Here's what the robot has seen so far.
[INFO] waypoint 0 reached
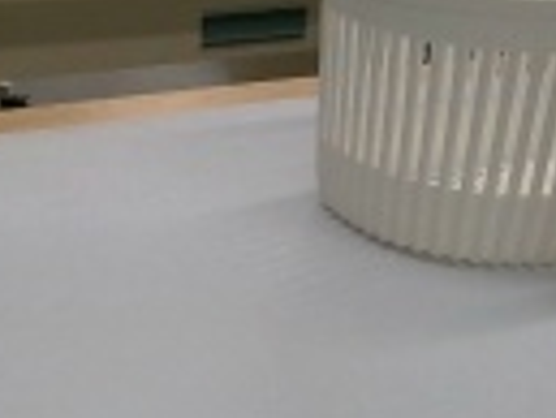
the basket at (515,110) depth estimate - 32.5 cm
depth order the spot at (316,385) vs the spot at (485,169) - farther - the spot at (485,169)
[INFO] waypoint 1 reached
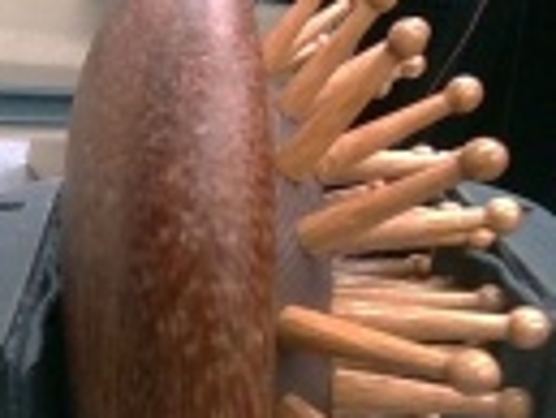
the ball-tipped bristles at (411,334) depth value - 9.6 cm
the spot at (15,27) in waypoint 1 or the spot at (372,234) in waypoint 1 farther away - the spot at (15,27) in waypoint 1
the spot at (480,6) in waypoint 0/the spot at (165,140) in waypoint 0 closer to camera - the spot at (480,6) in waypoint 0
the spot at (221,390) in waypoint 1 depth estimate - 7.3 cm
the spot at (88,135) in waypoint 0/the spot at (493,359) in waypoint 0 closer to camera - the spot at (493,359) in waypoint 0
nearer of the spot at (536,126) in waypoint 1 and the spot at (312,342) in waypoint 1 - the spot at (312,342) in waypoint 1
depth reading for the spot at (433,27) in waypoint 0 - 31.8 cm
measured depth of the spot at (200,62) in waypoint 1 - 8.0 cm
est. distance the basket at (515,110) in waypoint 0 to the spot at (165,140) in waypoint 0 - 19.1 cm
